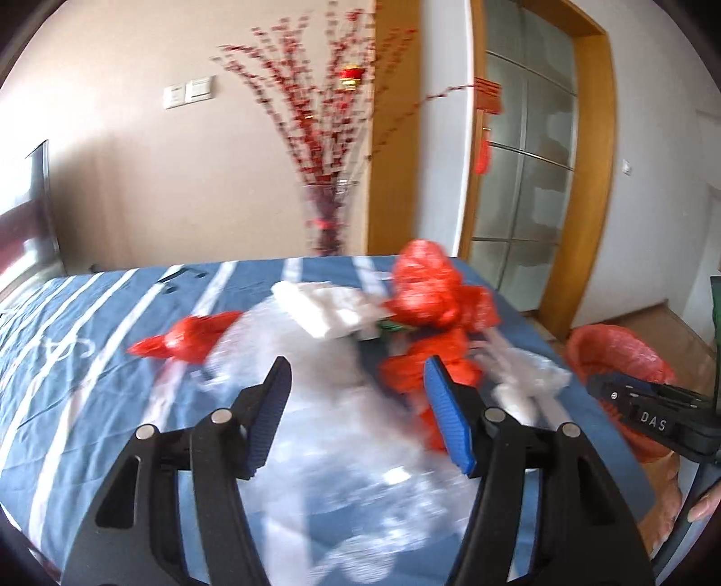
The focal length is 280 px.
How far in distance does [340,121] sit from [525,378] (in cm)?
51.5

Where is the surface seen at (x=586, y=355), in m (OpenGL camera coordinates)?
(0.413, -0.111, -0.365)

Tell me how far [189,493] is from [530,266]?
1840mm

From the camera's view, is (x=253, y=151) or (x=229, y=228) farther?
(x=229, y=228)

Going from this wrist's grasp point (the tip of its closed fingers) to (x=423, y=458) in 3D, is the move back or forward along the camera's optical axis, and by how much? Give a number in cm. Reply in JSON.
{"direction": "forward", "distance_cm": 3.0}

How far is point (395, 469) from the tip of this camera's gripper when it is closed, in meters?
0.088

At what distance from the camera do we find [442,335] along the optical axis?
31.0cm

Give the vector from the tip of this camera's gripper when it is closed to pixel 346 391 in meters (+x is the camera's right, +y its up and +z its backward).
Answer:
(-0.009, -0.042, -0.080)

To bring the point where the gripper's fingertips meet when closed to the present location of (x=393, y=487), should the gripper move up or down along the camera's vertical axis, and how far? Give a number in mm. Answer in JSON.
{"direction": "down", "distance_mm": 95}

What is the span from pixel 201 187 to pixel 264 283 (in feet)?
1.927

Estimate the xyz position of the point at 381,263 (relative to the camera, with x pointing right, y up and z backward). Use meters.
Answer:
(0.043, 0.058, -0.521)

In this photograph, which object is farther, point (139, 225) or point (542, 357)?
point (139, 225)

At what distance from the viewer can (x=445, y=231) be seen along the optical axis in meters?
0.974

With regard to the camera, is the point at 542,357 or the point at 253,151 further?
the point at 253,151

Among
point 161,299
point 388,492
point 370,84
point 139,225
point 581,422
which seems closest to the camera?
point 388,492

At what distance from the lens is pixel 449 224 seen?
962 mm

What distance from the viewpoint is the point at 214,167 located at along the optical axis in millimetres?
734

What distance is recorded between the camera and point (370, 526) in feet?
0.452

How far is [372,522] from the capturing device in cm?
14.1

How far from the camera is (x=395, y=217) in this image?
0.899 m

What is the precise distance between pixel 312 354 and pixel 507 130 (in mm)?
1429

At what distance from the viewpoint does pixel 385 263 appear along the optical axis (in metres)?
0.522

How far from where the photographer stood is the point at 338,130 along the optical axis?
46.9 cm

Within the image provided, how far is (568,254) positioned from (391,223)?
49.73 inches

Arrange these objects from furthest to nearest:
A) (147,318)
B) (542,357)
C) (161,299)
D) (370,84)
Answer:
(370,84) > (161,299) > (147,318) > (542,357)

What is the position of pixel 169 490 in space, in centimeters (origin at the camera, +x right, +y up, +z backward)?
(-4.9, -5.1, -4.5)

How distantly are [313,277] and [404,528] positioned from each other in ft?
1.275
